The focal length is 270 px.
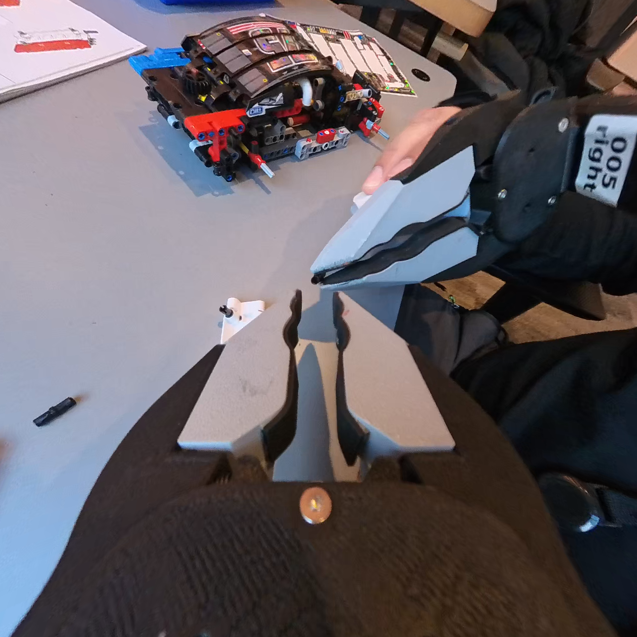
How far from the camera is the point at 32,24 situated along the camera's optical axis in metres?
0.248

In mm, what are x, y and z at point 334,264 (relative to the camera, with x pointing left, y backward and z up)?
(-9, -148, 30)

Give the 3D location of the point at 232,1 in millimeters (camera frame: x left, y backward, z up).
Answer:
(120, -372, 441)

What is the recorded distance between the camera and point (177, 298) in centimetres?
18.0

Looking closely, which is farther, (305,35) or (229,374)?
(305,35)

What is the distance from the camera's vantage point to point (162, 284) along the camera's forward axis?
0.181 m

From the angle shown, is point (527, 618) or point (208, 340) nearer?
point (527, 618)

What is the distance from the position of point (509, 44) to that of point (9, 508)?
1269 millimetres

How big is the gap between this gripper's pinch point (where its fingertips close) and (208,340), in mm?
80

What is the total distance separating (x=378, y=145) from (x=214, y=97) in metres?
0.202

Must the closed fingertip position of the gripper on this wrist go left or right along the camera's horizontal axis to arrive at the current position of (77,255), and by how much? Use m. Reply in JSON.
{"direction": "left", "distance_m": 0.156}

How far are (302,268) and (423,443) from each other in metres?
0.174

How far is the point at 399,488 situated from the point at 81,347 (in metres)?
0.183

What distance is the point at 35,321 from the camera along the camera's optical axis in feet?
0.499

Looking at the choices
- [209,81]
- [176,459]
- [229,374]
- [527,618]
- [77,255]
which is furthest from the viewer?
[209,81]

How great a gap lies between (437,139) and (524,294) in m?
0.321

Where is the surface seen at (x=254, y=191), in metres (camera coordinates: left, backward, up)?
(0.057, -0.239, 0.114)

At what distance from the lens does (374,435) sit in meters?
0.066

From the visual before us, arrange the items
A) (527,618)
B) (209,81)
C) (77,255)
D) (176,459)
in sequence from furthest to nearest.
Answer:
(209,81) > (77,255) > (176,459) > (527,618)

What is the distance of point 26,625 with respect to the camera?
1.59 inches

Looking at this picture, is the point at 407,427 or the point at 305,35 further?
the point at 305,35

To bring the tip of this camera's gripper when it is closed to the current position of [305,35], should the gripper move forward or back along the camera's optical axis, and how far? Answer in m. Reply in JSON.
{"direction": "forward", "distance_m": 0.239}

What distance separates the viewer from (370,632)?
0.037 meters

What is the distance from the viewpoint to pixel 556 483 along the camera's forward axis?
17.2cm

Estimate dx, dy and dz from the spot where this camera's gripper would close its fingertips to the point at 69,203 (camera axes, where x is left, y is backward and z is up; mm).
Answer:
(175, -35, 66)

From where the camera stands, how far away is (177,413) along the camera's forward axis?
0.233 ft

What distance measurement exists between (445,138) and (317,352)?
0.141m
